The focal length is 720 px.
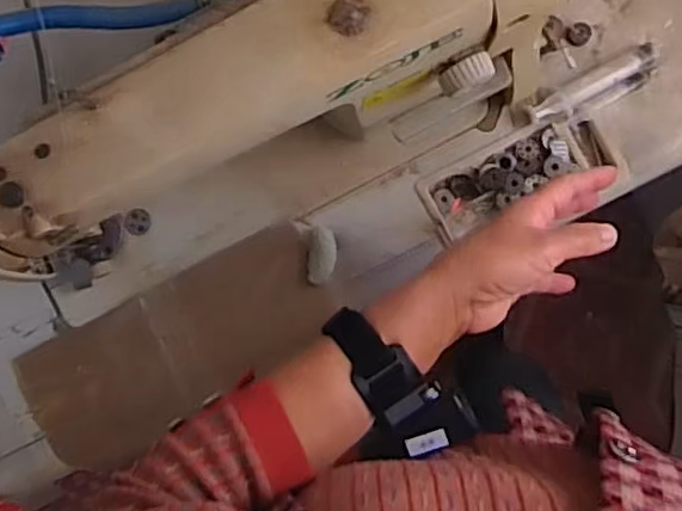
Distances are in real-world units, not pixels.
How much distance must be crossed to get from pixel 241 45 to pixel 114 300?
13.09 inches

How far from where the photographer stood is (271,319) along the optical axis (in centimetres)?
70.7

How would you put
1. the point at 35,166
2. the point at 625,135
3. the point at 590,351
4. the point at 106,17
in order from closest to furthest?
1. the point at 35,166
2. the point at 106,17
3. the point at 625,135
4. the point at 590,351

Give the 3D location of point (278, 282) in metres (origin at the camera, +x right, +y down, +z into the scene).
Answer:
(-0.061, 0.026, 0.704)

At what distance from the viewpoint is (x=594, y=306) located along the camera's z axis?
4.631 ft

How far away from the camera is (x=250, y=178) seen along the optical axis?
70.0 cm

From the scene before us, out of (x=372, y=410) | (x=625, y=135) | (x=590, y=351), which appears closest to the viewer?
(x=372, y=410)

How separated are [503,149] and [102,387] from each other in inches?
18.35

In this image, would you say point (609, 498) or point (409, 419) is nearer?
point (609, 498)

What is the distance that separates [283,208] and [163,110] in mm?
233

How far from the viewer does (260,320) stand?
709 mm

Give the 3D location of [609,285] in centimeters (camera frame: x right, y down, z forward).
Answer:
(52.0, 5.9, 140.2)

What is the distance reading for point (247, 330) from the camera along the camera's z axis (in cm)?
71.3

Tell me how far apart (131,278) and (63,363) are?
0.375 ft

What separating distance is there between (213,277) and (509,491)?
0.43 meters

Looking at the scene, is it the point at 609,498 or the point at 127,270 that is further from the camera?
the point at 127,270

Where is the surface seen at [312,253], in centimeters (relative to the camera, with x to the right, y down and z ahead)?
(-2.8, -0.2, 69.8)

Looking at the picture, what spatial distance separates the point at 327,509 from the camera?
340 mm

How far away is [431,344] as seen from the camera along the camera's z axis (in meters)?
0.42

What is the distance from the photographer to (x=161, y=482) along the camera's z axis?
0.37 metres

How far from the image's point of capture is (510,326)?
4.643 feet

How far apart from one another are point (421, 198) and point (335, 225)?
8.8cm

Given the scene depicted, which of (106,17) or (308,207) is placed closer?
(106,17)
